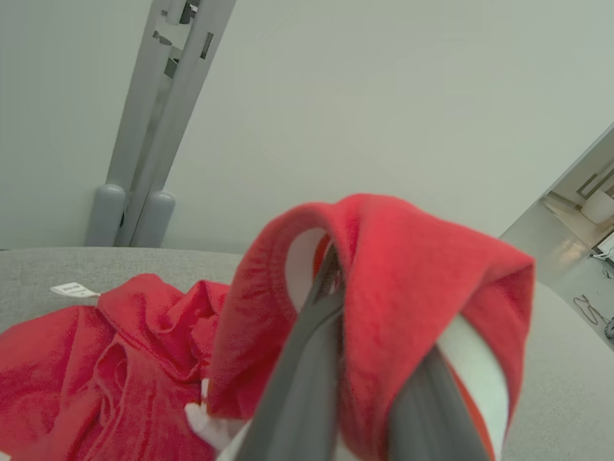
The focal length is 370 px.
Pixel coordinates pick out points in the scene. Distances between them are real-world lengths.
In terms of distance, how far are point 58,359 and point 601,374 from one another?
786 millimetres

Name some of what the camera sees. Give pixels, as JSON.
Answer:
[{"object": "clothing", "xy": [407, 264]}, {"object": "small white tag", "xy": [70, 289]}]

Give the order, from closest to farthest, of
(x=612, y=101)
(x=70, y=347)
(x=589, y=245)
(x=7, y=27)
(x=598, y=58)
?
(x=70, y=347) → (x=7, y=27) → (x=598, y=58) → (x=612, y=101) → (x=589, y=245)

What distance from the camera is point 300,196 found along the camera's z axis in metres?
0.736

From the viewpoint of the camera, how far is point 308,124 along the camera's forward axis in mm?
623

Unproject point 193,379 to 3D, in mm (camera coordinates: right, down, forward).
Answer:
(-77, 102, 261)

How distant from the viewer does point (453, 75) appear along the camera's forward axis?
63.2 centimetres

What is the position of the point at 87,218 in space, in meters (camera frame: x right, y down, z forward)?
(-0.361, -0.021, 0.636)

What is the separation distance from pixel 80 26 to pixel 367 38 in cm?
37.8

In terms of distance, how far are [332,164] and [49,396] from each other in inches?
22.01

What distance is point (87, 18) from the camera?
43.4 centimetres

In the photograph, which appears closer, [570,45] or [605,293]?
[570,45]

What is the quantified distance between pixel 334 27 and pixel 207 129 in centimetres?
24.7

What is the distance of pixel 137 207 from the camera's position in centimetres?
63.7

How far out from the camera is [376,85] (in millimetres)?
605

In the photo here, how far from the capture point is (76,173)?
0.570m

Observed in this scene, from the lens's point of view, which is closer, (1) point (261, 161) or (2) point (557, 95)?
(1) point (261, 161)

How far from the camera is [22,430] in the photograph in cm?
22.4
